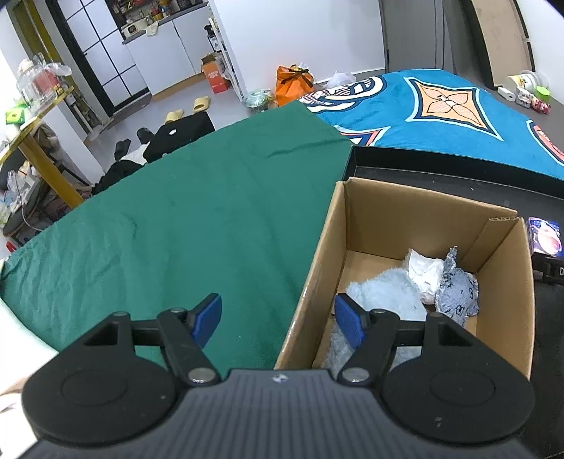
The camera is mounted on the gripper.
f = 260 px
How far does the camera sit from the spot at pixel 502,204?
roughly 23.7 cm

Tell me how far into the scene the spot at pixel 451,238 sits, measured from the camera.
roughly 18.6 cm

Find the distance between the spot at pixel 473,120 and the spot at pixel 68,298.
roughly 80.0 cm

